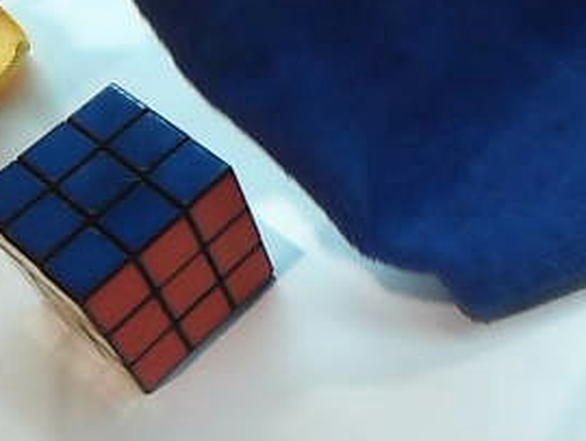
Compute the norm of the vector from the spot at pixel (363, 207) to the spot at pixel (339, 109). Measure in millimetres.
about 37mm
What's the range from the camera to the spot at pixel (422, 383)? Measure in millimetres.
about 295mm
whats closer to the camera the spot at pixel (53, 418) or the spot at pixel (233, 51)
the spot at pixel (233, 51)
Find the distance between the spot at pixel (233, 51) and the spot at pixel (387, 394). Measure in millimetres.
about 114mm
